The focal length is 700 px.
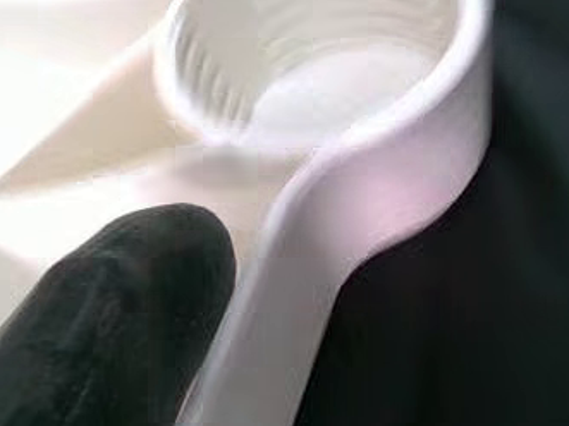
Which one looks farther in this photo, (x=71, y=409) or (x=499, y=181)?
(x=499, y=181)

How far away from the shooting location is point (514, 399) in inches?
5.18

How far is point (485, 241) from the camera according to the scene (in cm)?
15.1

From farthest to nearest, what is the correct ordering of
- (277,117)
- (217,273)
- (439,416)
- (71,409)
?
(277,117) → (439,416) → (217,273) → (71,409)

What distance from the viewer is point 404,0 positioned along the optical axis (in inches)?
6.64

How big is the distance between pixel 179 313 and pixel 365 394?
6.3 centimetres

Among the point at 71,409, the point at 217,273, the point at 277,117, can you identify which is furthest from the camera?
the point at 277,117

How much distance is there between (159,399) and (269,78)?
4.51 inches

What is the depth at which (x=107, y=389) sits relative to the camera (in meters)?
0.07

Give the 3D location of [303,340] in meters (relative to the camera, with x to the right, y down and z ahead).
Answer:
(0.004, 0.024, 0.138)

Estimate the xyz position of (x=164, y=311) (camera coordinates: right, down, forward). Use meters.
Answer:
(-0.013, 0.011, 0.082)

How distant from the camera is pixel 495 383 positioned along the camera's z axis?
0.440ft

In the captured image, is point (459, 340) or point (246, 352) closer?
point (246, 352)

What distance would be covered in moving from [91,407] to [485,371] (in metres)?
0.09

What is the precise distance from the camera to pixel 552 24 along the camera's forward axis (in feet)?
0.58

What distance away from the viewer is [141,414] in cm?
7.6

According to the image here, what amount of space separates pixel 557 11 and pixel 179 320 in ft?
0.46

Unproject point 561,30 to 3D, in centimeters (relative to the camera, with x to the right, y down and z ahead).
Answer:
(7.2, -4.8, 17.5)

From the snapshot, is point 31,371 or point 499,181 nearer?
point 31,371

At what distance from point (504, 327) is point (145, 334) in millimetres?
87

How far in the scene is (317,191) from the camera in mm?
128

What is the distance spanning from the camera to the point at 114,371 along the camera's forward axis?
2.76 inches
